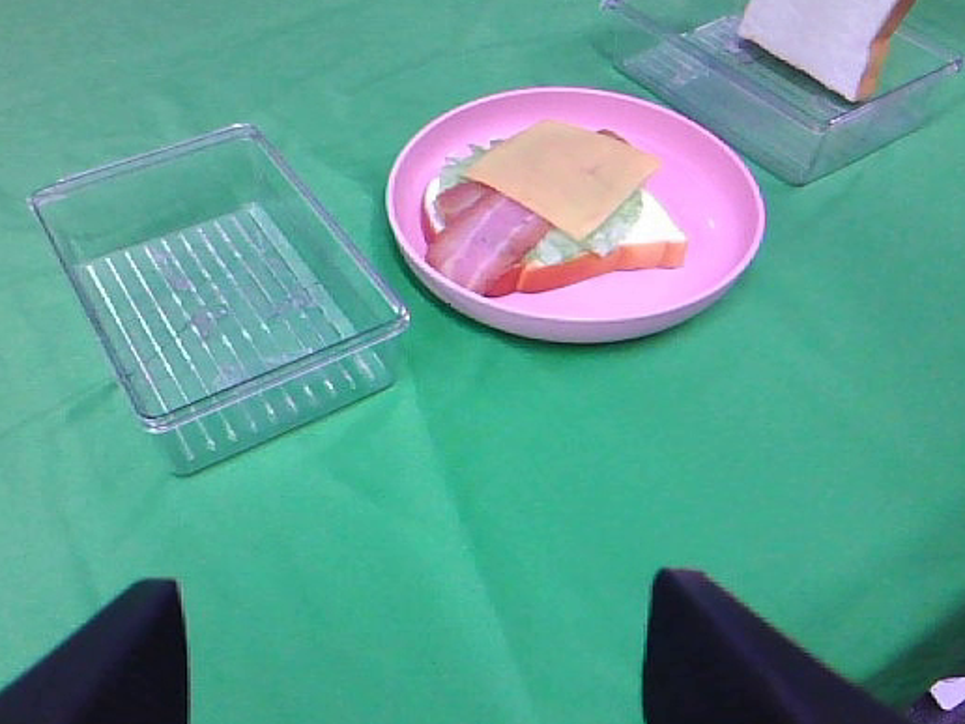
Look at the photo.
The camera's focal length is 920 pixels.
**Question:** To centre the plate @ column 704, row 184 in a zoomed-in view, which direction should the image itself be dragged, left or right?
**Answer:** left

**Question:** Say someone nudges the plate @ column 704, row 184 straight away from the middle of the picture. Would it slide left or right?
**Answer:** right

